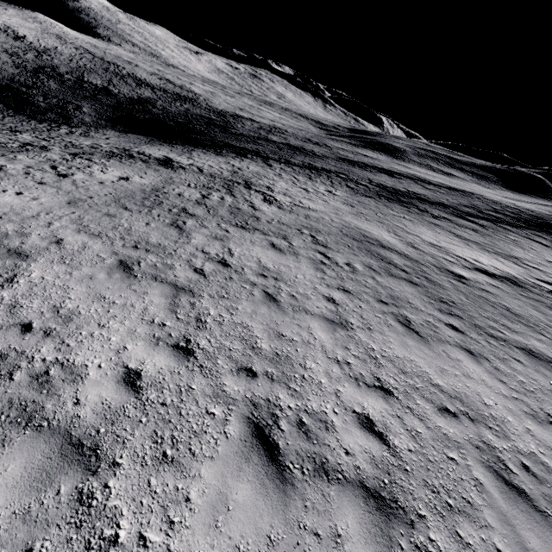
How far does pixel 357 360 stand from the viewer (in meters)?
6.36

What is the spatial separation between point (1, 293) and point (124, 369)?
11.0 feet

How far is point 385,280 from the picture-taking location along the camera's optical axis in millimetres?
11039

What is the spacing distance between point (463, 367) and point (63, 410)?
27.8 feet

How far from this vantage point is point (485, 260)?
1802 cm

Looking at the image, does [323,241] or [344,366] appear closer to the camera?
[344,366]

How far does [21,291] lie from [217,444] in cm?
525

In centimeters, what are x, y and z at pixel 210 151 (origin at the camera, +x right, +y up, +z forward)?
(-896, 1715, 3797)

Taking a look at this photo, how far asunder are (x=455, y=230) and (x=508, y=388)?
68.0ft

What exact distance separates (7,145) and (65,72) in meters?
66.1

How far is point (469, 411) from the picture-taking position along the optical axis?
5.77m

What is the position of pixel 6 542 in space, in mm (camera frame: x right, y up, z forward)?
(-2636, -2602, 2699)

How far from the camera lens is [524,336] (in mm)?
9555

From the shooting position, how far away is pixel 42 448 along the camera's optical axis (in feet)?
11.3

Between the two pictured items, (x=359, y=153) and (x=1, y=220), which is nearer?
(x=1, y=220)

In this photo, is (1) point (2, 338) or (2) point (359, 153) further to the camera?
(2) point (359, 153)

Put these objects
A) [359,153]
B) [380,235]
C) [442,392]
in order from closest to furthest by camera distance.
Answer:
1. [442,392]
2. [380,235]
3. [359,153]

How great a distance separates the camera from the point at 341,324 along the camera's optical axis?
754 centimetres

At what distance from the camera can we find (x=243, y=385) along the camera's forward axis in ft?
16.4

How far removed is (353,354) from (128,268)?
6287 mm

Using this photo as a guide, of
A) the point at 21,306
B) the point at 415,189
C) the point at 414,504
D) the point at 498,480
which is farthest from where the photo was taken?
the point at 415,189

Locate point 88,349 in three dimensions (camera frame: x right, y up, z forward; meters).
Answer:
(-3.32, -1.31, 4.89)

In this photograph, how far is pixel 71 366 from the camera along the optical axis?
178 inches
